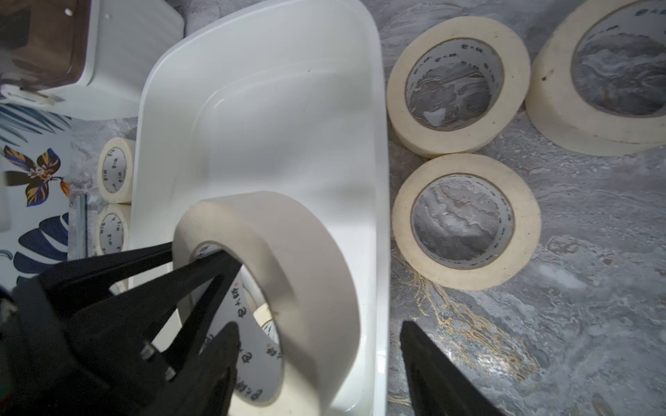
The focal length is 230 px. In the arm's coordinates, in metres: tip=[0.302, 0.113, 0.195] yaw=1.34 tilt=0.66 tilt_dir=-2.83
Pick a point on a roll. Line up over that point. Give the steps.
Roll: at (475, 42)
Spot straight below the gripper: (384, 266)
Offset right in the picture ≈ 0.090 m
Offset up in the picture ≈ 0.199 m
Picture right, in the arm's axes = (cos(yaw), sin(yaw)) = (cos(1.34), sin(1.34)) = (0.229, 0.973)
Picture up, in the arm's axes = (-sin(yaw), cos(yaw)) = (-0.973, 0.229)
Move = offset right × picture right + offset up × picture up = 0.090 × (0.229, 0.973) + 0.199 × (-0.973, 0.229) = (-0.173, 0.133) m
Goal = tip + move = (0.302, 0.113) + (-0.173, 0.133) = (0.129, 0.246) m
Length of the move = √((-0.173)² + 0.133²) = 0.218 m
Lined up to begin with (within 0.02 m)? 0.218 ≥ 0.02, so no
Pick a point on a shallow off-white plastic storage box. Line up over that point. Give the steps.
Shallow off-white plastic storage box: at (264, 113)
Spot straight below the gripper: (384, 266)
Offset right in the picture ≈ -0.167 m
Offset up in the picture ≈ 0.193 m
Picture right, in the arm's axes = (cos(yaw), sin(yaw)) = (cos(1.34), sin(1.34)) = (0.229, 0.973)
Picture up, in the arm's axes = (-sin(yaw), cos(yaw)) = (-0.973, 0.229)
Move = offset right × picture right + offset up × picture up = -0.167 × (0.229, 0.973) + 0.193 × (-0.973, 0.229) = (-0.226, -0.118) m
Goal = tip + move = (0.302, 0.113) + (-0.226, -0.118) = (0.076, -0.005) m
Length of the move = √((-0.226)² + (-0.118)²) = 0.255 m
Lined up to begin with (within 0.02 m)? 0.255 ≥ 0.02, so no
